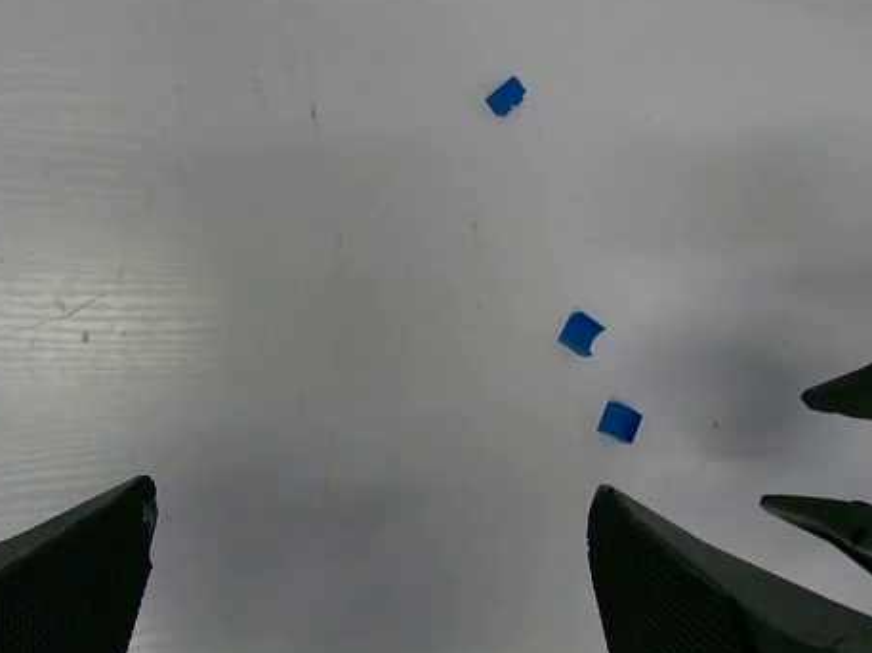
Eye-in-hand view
- If the tiny blue lego at pixel (508, 94) is the target, is a rightward correction in the camera view the wrong move?
- No.
- Swiping the small blue lego at pixel (619, 421) toward the gripper: right or left, from the camera's view?
- Left.
